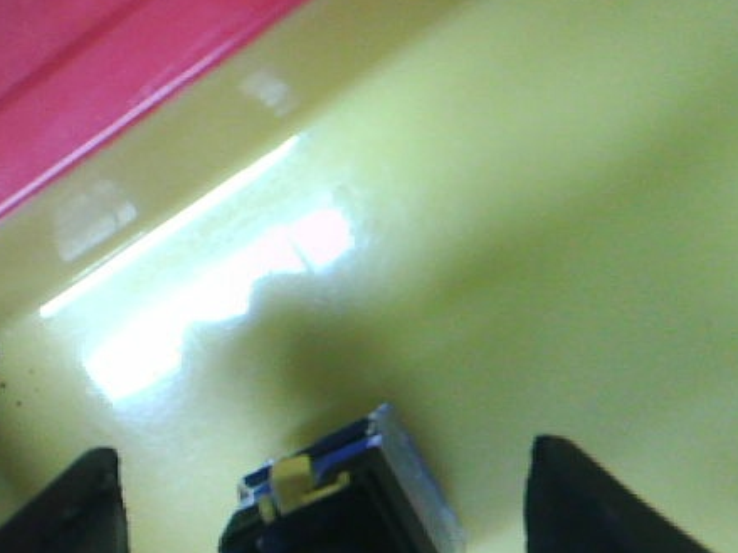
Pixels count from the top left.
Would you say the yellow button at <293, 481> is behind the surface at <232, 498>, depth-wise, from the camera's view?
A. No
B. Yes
A. No
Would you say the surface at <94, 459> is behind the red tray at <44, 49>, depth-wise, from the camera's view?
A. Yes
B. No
B. No
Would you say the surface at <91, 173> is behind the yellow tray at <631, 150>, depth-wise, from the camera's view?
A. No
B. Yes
A. No
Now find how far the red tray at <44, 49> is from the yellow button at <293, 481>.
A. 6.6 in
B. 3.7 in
B. 3.7 in
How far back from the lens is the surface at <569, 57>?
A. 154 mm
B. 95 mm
A. 154 mm
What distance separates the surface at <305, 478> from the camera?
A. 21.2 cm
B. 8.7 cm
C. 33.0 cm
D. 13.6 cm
D. 13.6 cm
